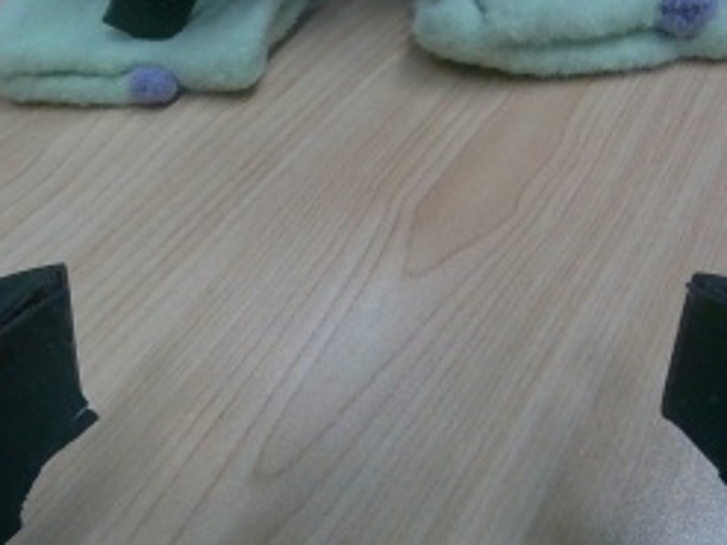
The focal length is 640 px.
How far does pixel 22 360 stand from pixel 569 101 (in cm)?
16.8

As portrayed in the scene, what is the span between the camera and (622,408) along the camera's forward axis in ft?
0.424

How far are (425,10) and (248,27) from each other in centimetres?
5.8

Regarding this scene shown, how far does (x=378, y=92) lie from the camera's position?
206 mm

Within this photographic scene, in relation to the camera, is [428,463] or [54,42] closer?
[428,463]

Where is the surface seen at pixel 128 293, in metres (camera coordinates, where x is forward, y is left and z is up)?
(0.158, 0.060, -0.005)

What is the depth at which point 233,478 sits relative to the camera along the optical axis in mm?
124

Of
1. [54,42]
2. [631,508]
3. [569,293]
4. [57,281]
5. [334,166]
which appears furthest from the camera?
[54,42]

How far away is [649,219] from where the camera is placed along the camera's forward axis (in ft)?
0.528

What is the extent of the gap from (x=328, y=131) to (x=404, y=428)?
101 mm

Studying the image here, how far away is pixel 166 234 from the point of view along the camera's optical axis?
171 millimetres

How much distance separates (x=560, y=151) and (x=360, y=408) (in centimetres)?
9.5

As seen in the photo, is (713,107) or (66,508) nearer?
(66,508)

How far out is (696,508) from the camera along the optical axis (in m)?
0.116

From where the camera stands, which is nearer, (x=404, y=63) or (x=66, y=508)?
(x=66, y=508)

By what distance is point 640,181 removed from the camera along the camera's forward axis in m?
0.170

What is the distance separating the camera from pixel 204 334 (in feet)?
0.485

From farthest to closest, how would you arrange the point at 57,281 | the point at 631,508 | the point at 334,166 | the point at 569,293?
1. the point at 334,166
2. the point at 569,293
3. the point at 631,508
4. the point at 57,281

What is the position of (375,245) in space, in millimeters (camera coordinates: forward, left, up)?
(162, -3, 7)

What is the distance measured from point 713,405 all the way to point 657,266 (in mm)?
70

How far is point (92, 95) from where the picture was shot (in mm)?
211

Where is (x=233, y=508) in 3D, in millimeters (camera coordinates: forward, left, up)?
(120, 25, -45)
